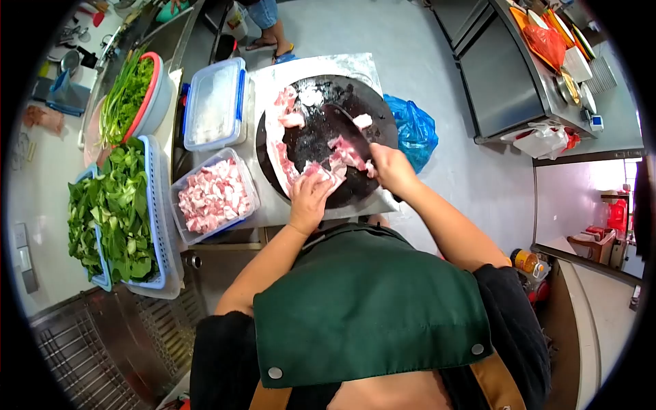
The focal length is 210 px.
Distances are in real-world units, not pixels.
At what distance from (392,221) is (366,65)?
2.921 ft

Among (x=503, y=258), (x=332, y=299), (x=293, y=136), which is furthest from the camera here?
(x=293, y=136)

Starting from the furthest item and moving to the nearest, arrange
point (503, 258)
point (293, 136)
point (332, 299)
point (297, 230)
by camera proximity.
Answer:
point (293, 136)
point (297, 230)
point (503, 258)
point (332, 299)

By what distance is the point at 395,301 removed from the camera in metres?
0.19

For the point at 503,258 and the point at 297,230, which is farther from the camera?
the point at 297,230

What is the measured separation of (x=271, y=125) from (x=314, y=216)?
241 millimetres

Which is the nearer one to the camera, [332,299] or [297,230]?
[332,299]

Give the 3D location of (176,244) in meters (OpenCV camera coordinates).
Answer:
(-0.447, 0.103, 0.486)

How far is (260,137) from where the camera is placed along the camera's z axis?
0.48m

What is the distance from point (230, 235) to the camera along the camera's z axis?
1.27m

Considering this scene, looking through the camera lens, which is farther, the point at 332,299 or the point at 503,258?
the point at 503,258

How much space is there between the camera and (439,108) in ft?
3.88

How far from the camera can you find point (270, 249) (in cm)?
38.6

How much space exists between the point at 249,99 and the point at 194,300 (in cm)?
151.2

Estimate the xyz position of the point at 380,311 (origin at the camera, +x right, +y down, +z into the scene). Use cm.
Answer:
(4.9, 10.1, 18.6)

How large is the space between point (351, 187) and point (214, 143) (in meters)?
0.36

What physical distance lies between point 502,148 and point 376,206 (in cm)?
130.4

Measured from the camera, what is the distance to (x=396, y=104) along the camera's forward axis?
3.634 ft

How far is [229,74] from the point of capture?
0.43 meters

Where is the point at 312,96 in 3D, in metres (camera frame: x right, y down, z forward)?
(-0.046, -0.282, 0.473)

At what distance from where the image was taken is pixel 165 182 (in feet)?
1.53

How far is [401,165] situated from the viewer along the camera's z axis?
340 millimetres

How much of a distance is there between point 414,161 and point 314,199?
2.637 feet
